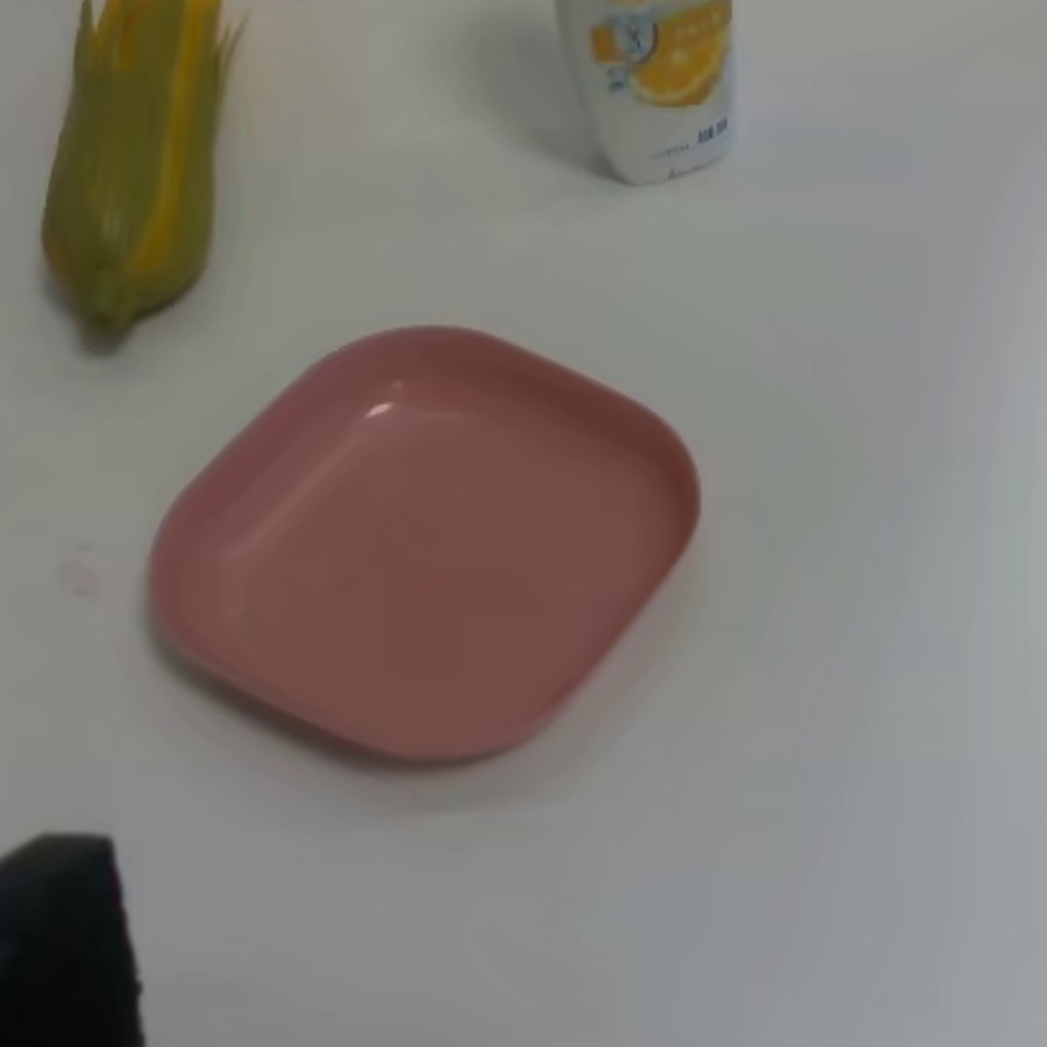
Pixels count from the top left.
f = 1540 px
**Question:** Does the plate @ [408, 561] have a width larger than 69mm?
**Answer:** Yes.

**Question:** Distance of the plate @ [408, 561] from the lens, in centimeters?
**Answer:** It's roughly 45.5cm from the lens.

